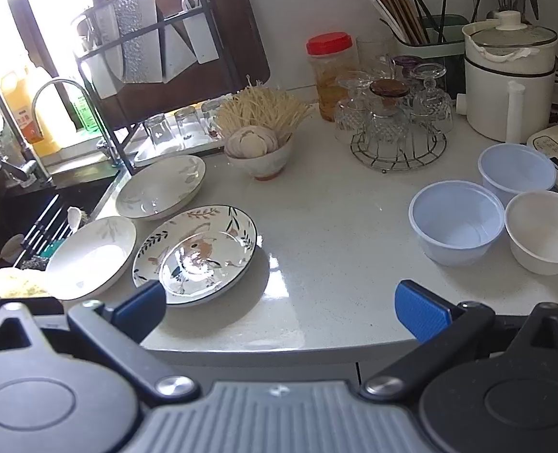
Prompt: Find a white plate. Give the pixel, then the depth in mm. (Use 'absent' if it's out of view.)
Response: (93,257), 558 millimetres

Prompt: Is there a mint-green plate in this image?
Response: Nope.

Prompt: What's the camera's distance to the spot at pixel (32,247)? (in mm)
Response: Roughly 722 millimetres.

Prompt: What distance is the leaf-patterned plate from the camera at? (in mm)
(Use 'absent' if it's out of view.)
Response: Somewhere near 661 millimetres.

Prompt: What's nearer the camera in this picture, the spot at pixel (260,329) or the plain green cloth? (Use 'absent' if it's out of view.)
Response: absent

